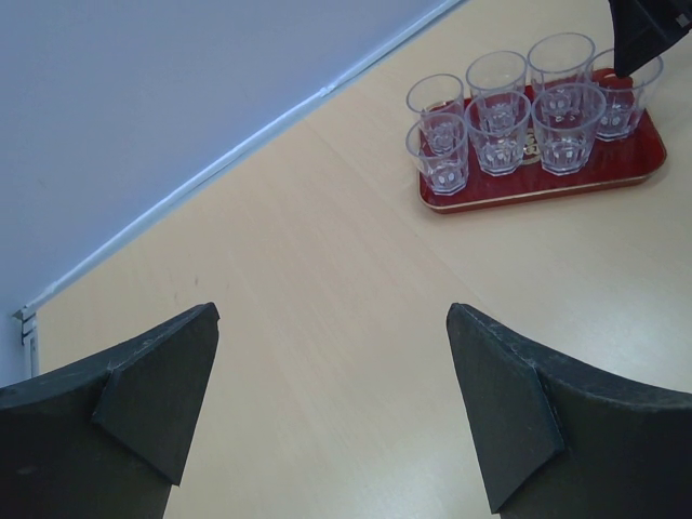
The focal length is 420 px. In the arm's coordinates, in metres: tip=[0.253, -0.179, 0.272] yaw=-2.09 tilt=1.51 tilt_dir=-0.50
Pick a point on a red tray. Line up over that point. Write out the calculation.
Red tray: at (621, 162)
Spot straight below the gripper: (447, 455)
Error right in the image ≈ 0.214 m
Error up in the image ≈ 0.256 m
Image right, in the arm's axes = (cos(yaw), sin(yaw)) = (cos(-2.09), sin(-2.09)) = (-0.496, -0.868)
Image up, in the arm's axes = (-sin(yaw), cos(yaw)) = (0.868, -0.496)
Move = error right × image right + error up × image up = 0.214 × (-0.496, -0.868) + 0.256 × (0.868, -0.496) = (0.116, -0.313) m
Goal = tip + move = (0.253, -0.179) + (0.116, -0.313) = (0.369, -0.492) m
Length of the move = √(0.116² + (-0.313)²) = 0.334 m
Lined up before moving (within 0.02 m)? 0.334 ≥ 0.02, so no
